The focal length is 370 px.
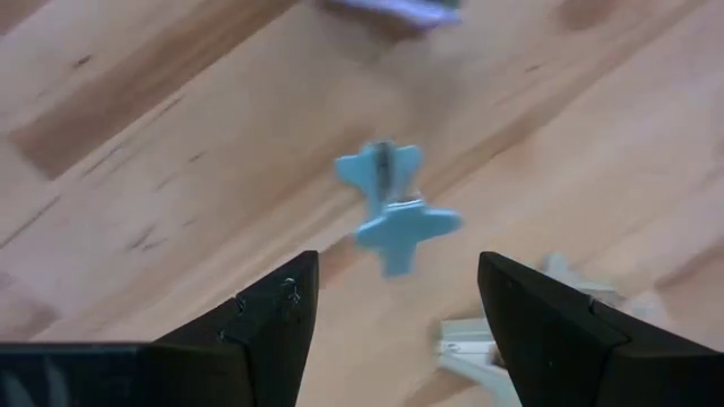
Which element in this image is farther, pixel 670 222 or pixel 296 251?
pixel 670 222

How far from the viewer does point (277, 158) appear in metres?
0.151

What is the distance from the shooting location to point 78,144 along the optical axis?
0.447 ft

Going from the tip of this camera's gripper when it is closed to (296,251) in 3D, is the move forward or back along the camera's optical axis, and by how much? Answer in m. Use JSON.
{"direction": "forward", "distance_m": 0.056}

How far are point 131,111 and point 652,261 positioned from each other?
0.267m

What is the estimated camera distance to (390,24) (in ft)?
0.467

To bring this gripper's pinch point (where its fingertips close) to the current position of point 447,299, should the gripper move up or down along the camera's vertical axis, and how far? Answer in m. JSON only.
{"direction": "down", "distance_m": 0.028}

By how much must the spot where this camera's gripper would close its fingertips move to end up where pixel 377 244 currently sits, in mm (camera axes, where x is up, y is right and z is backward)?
(6, -6, -20)

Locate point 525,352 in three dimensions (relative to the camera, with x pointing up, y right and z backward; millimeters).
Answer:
(-31, 34, -78)

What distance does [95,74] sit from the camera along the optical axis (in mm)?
130

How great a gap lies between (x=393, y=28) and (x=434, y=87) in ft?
0.095

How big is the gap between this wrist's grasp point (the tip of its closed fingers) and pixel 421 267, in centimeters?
7.3

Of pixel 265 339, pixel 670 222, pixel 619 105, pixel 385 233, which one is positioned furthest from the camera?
pixel 670 222

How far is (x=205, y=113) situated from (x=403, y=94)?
0.079m

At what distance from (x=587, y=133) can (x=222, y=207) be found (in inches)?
6.70

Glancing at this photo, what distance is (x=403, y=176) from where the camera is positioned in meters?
0.159

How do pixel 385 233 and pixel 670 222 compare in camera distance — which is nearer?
pixel 385 233

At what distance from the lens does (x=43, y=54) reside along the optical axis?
0.413 ft

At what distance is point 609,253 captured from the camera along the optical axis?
19.7cm

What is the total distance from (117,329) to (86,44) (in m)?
0.118

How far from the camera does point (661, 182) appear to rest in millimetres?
188

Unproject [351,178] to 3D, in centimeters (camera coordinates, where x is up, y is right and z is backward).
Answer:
(1.2, -0.6, -15.6)

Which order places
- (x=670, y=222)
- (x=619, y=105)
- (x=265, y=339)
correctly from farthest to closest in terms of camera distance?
(x=670, y=222), (x=619, y=105), (x=265, y=339)

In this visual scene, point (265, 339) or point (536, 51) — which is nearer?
point (265, 339)

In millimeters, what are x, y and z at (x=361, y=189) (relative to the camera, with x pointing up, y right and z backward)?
(7, -1, -159)

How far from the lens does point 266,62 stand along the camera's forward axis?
0.456 ft
